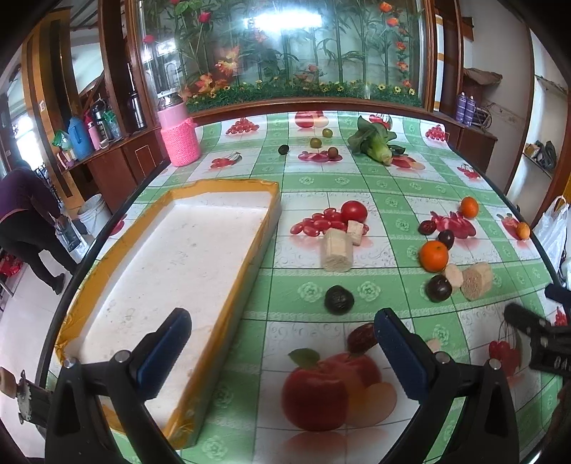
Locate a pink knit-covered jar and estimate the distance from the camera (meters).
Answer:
(179, 137), 0.396 meters

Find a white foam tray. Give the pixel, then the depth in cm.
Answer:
(236, 184), 27.7 cm

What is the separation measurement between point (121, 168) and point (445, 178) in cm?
164.9

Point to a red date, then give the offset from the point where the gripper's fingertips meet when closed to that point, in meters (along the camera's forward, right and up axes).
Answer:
[360, 337], offset (0.022, 0.062, -0.036)

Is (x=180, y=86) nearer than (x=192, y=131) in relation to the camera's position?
No

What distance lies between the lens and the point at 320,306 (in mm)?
191

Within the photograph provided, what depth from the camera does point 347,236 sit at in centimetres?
21.2

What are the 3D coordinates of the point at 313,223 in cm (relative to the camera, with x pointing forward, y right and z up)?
(26.8, 3.9, 2.8)

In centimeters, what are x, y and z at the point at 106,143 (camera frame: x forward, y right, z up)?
(101.5, -119.3, 69.9)

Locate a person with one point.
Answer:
(25,214)

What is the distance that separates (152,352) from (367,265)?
207 mm

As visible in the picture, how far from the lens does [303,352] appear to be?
16.2 centimetres

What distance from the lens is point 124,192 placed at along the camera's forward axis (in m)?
1.254

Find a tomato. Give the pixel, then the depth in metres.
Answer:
(354, 211), 0.244 metres

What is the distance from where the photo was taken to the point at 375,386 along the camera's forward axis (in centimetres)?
13.4

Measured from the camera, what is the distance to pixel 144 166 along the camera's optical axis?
3.924 ft

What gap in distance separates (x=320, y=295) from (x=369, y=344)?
6.6 cm

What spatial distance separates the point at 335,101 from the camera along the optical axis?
0.988 metres

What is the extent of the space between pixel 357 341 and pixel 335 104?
1.231 metres

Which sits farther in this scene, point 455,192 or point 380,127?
point 380,127

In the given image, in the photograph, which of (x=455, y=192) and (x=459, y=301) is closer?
(x=459, y=301)

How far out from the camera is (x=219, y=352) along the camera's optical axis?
0.139 m
